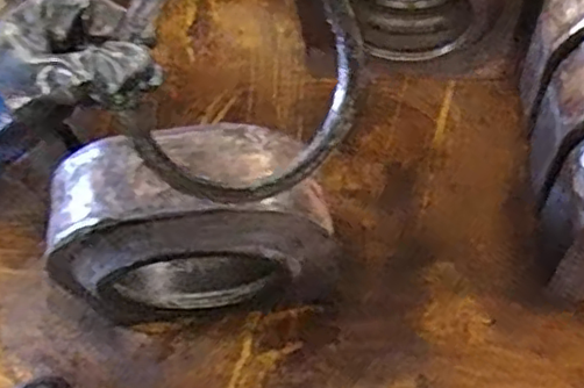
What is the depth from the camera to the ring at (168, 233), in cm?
76.6
